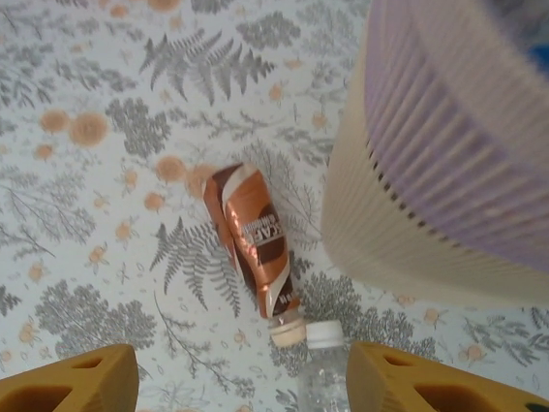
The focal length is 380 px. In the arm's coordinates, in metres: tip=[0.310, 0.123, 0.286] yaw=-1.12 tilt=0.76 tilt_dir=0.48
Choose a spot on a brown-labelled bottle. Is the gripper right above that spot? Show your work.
Brown-labelled bottle: at (251, 237)
Going straight down, the gripper lands at: (251, 348)
Offset right in the image ≈ 0.002 m
Offset up in the image ≈ 0.090 m
Image right, in the arm's axes = (cos(yaw), sin(yaw)) = (cos(-1.12), sin(-1.12)) = (0.436, -0.900)
Image up, in the arm's axes = (-sin(yaw), cos(yaw)) = (0.900, 0.436)
Move = offset right · image right + offset up · image up = 0.002 · (0.436, -0.900) + 0.090 · (0.900, 0.436) = (0.082, 0.037) m
New position = tip + move = (0.310, 0.123) + (0.082, 0.037) = (0.392, 0.160) m
Distance to move = √(0.082² + 0.037²) = 0.090 m
Lined up (within 0.02 m)? 0.090 ≥ 0.02, so no
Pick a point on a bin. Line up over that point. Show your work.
Bin: at (433, 185)
Going straight down, the gripper lands at: (251, 348)
Offset right in the image ≈ 0.075 m
Offset up in the image ≈ 0.063 m
Image right, in the arm's axes = (cos(yaw), sin(yaw)) = (cos(-1.12), sin(-1.12)) = (0.436, -0.900)
Image up, in the arm's axes = (-sin(yaw), cos(yaw)) = (0.900, 0.436)
Move = offset right · image right + offset up · image up = 0.075 · (0.436, -0.900) + 0.063 · (0.900, 0.436) = (0.089, -0.040) m
New position = tip + move = (0.310, 0.123) + (0.089, -0.040) = (0.399, 0.083) m
Distance to move = √(0.089² + (-0.040)²) = 0.098 m
Lined up to begin with (within 0.02 m)? 0.098 ≥ 0.02, so no
